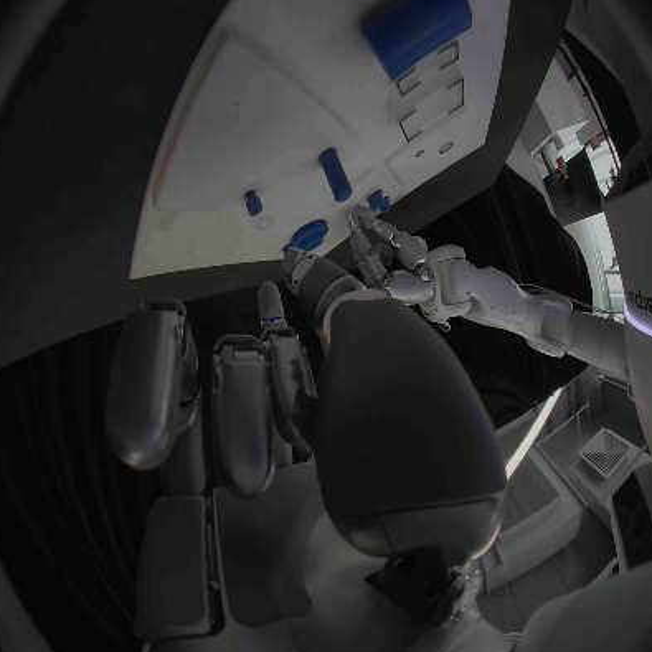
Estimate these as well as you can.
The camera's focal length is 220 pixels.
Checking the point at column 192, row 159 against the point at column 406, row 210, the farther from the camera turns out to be the point at column 406, row 210.
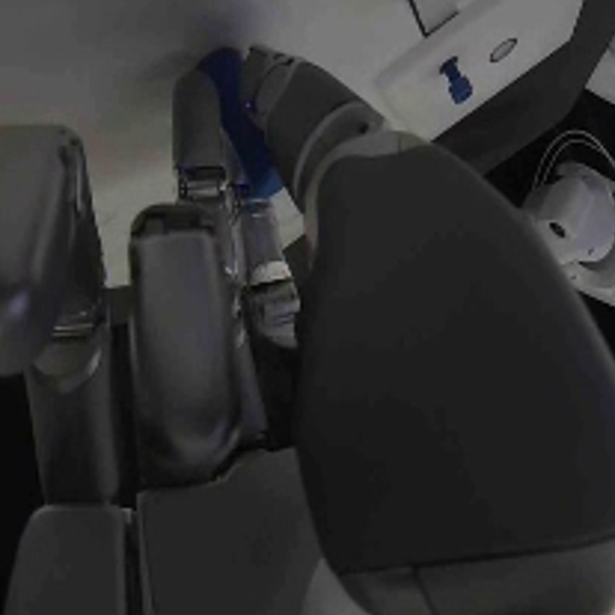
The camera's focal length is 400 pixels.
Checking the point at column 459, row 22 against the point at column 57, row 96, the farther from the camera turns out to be the point at column 459, row 22.
